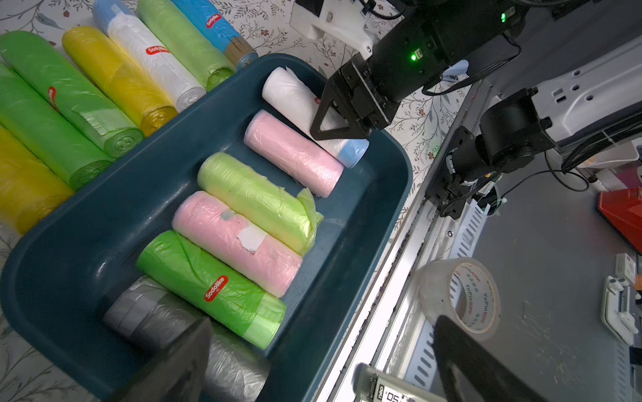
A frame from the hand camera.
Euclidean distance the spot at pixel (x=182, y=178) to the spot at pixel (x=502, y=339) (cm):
51
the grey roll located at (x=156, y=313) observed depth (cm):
20
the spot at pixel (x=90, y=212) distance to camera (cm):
19
